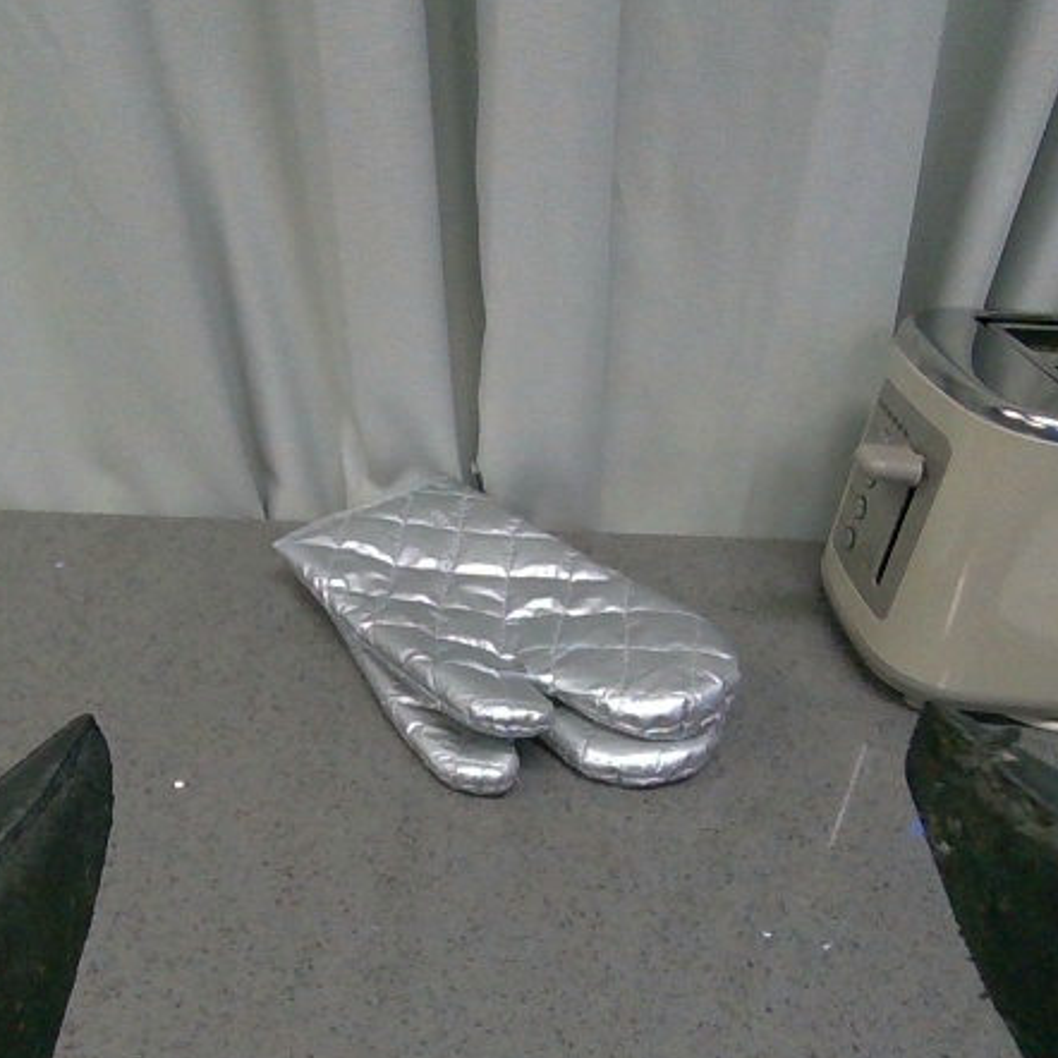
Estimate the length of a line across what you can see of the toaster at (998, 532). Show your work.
Physical size ≈ 21.9 cm
Opposite edges: (998, 314), (998, 709)
Size in pixels = 709 − 314 = 395 px
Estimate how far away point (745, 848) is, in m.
0.45
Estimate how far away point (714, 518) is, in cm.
68.4
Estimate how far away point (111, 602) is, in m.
0.60
